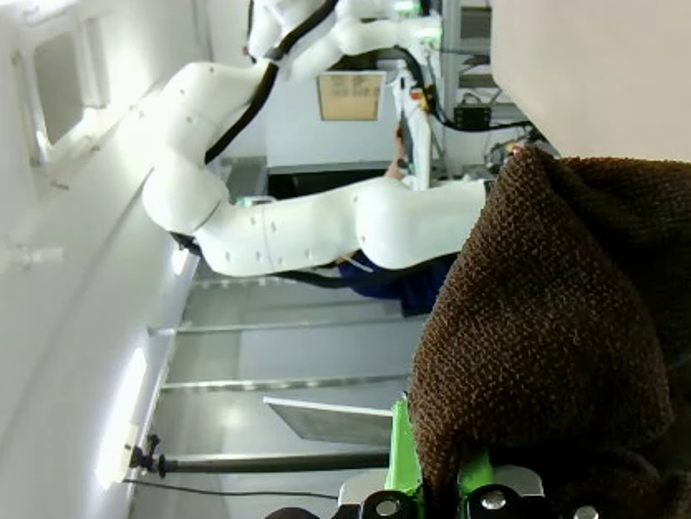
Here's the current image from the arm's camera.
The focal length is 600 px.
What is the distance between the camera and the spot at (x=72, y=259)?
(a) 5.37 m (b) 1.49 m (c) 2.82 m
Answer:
c
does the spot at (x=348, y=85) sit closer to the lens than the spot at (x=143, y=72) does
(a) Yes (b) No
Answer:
a
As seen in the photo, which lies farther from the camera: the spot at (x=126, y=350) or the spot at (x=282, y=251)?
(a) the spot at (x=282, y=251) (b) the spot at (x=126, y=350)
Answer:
b
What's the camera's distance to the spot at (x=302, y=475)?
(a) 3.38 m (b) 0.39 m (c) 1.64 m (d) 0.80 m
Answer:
a
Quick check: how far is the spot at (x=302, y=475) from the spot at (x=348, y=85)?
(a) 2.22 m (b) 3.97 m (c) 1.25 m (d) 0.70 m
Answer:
a
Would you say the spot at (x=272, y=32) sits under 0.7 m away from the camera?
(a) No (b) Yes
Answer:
a
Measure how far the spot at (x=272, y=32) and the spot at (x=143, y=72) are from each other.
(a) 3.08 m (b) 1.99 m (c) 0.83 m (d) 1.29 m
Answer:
a
